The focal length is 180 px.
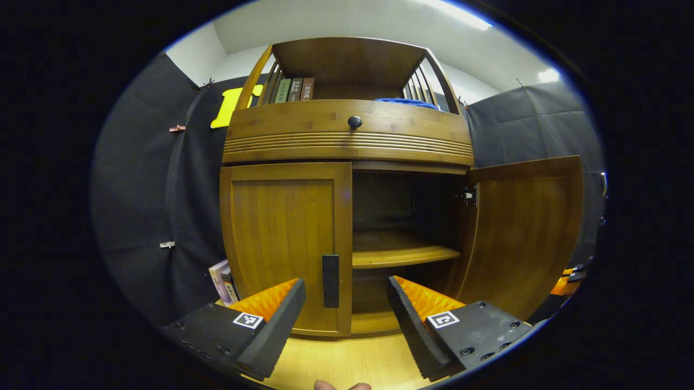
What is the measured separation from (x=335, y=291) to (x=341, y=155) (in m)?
0.30

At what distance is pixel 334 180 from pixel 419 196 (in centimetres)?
42.0

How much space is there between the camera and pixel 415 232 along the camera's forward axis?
574 mm

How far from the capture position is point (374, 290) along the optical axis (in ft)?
1.98

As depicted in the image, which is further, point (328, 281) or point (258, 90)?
point (258, 90)

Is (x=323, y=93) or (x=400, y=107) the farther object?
(x=323, y=93)

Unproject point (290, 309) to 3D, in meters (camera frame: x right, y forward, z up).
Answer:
(-0.041, 0.099, -0.095)

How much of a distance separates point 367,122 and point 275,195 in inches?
9.70

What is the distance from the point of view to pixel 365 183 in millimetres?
684

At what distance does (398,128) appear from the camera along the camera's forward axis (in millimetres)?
317

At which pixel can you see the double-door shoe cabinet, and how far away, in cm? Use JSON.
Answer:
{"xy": [347, 135], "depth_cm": 31.7}

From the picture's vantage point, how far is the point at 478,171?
28.0 centimetres

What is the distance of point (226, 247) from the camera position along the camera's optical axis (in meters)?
0.30

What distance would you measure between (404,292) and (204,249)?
1031 millimetres

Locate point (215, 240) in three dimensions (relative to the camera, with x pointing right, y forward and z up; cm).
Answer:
(-68.6, 69.9, -25.7)

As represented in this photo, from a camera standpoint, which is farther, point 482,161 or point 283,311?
point 482,161

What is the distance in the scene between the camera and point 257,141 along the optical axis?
1.010ft

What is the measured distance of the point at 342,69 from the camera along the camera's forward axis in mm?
573
